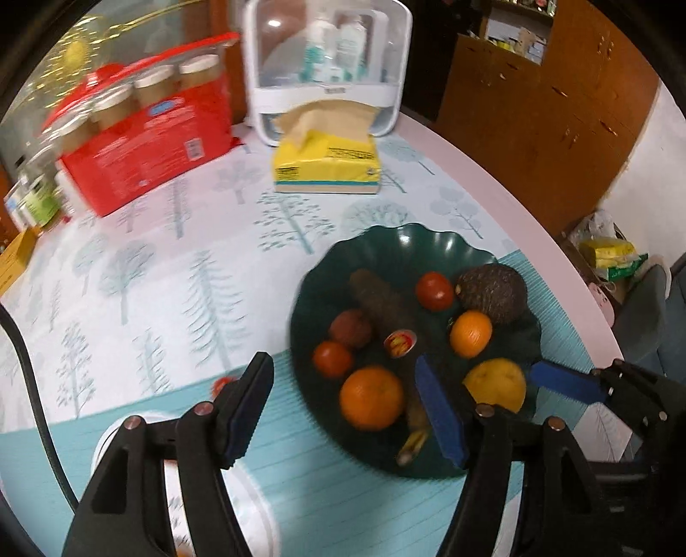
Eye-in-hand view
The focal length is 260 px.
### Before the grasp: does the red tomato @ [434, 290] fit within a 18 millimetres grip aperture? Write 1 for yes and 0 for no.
0

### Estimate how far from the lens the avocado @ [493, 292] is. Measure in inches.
Approximately 7.7 inches.

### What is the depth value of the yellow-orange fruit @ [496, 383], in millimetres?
Estimated at 157 millimetres.

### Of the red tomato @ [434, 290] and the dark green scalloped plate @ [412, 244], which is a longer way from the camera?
Probably the dark green scalloped plate.

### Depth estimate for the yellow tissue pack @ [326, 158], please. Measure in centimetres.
28.3 centimetres.

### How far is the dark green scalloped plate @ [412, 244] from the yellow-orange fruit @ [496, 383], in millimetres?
Just about 160 millimetres.

